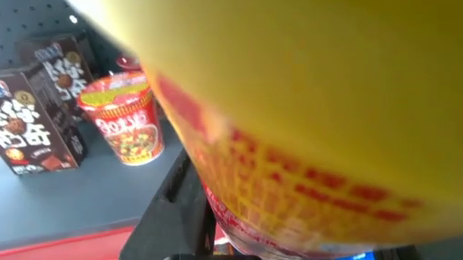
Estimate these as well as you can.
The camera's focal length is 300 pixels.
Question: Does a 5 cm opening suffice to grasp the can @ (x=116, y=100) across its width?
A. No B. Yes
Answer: A. No

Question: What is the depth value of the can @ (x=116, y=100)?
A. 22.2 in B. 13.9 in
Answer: B. 13.9 in

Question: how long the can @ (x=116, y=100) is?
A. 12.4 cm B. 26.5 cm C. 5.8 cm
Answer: A. 12.4 cm

